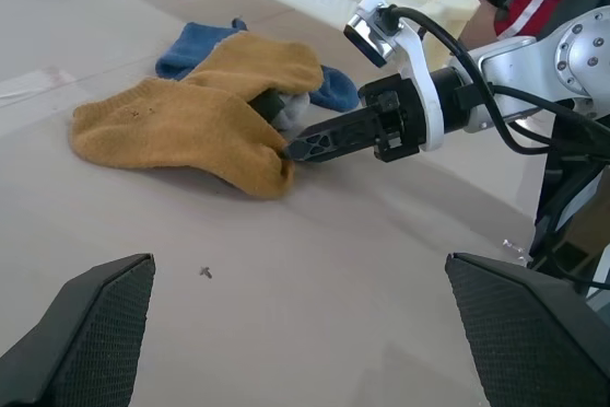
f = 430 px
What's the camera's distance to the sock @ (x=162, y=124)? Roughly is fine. 31 centimetres.
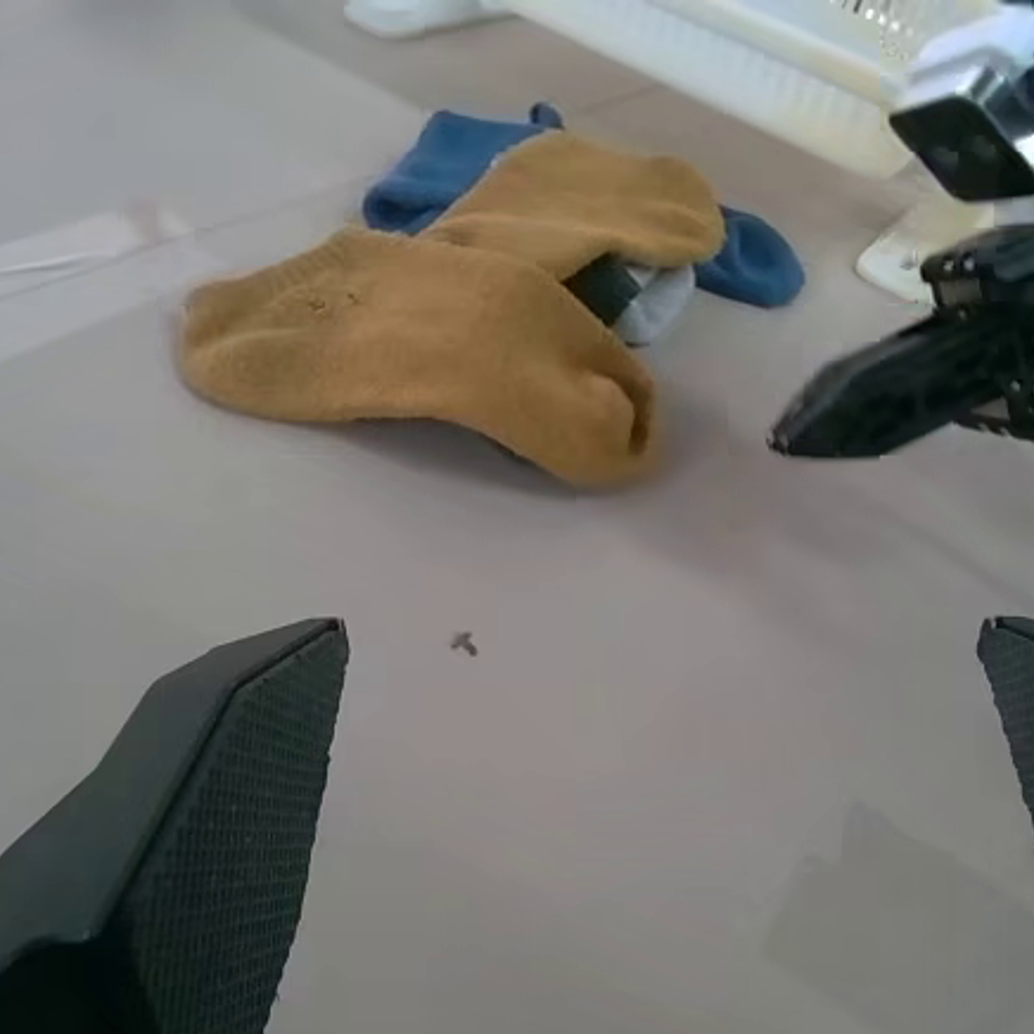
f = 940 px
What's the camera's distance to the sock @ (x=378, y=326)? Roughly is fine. 32 centimetres.
